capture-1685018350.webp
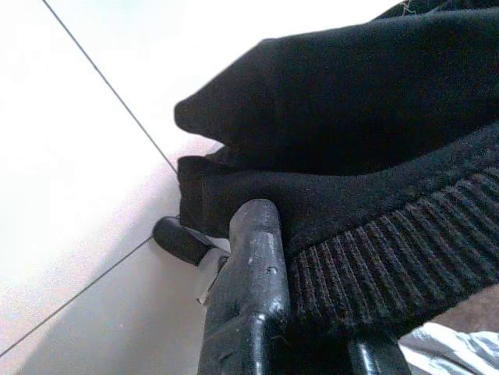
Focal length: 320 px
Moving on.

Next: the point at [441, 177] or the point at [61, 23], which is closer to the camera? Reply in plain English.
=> Between the point at [441, 177] and the point at [61, 23], the lens is nearest to the point at [441, 177].
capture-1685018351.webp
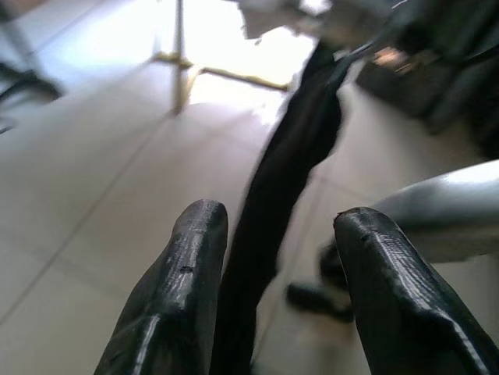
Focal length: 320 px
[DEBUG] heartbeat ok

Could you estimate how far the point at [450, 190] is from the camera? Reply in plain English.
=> The depth of the point at [450, 190] is 13.3 in.
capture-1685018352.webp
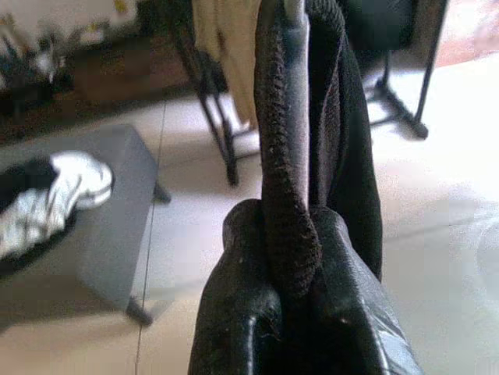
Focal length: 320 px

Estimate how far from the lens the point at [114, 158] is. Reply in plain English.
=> In this image, the depth of the point at [114, 158] is roughly 32.6 in.
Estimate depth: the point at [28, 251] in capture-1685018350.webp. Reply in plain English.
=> Seen from the camera, the point at [28, 251] in capture-1685018350.webp lies at a depth of 22.2 in.
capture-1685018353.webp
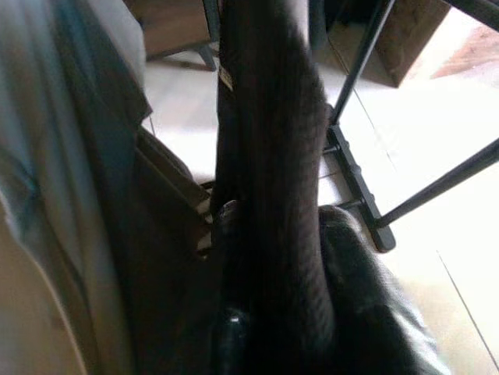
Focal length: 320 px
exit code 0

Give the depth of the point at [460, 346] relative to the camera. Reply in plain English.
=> In this image, the depth of the point at [460, 346] is roughly 26.5 in.
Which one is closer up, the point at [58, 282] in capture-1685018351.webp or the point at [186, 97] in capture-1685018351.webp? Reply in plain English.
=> Out of the point at [58, 282] in capture-1685018351.webp and the point at [186, 97] in capture-1685018351.webp, closest to the camera is the point at [58, 282] in capture-1685018351.webp.
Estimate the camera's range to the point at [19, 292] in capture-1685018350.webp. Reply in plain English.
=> The distance between the lens and the point at [19, 292] in capture-1685018350.webp is 21.9 in.
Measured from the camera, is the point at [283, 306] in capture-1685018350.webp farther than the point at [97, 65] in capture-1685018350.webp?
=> No.
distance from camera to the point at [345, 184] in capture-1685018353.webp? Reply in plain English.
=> Along the camera's viewing axis, the point at [345, 184] in capture-1685018353.webp is 31.2 in out.
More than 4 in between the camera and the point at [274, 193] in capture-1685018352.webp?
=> No.
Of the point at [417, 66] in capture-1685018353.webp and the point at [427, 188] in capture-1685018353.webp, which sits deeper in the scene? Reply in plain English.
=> Between the point at [427, 188] in capture-1685018353.webp and the point at [417, 66] in capture-1685018353.webp, the one that lies farther from the camera is the point at [417, 66] in capture-1685018353.webp.
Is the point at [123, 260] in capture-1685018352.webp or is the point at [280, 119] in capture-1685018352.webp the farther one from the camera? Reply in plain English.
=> Looking at the point at [123, 260] in capture-1685018352.webp and the point at [280, 119] in capture-1685018352.webp, the one further back is the point at [123, 260] in capture-1685018352.webp.
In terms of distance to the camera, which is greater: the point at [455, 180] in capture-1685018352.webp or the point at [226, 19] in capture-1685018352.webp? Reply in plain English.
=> Of the pair the point at [455, 180] in capture-1685018352.webp and the point at [226, 19] in capture-1685018352.webp, the one farther out is the point at [455, 180] in capture-1685018352.webp.
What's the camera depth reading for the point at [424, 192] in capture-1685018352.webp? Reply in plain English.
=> The depth of the point at [424, 192] in capture-1685018352.webp is 38.6 in.
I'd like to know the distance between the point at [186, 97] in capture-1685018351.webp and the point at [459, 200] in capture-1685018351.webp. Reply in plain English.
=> The distance from the point at [186, 97] in capture-1685018351.webp to the point at [459, 200] in capture-1685018351.webp is 38.6 in.
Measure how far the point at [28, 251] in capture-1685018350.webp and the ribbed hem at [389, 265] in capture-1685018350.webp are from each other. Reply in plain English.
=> The ribbed hem at [389, 265] in capture-1685018350.webp lies at a distance from the point at [28, 251] in capture-1685018350.webp of about 26.1 in.
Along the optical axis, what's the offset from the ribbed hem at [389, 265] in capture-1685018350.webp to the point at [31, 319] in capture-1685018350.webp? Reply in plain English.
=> Along the viewing axis, the point at [31, 319] in capture-1685018350.webp lies beyond the ribbed hem at [389, 265] in capture-1685018350.webp by 19.7 in.
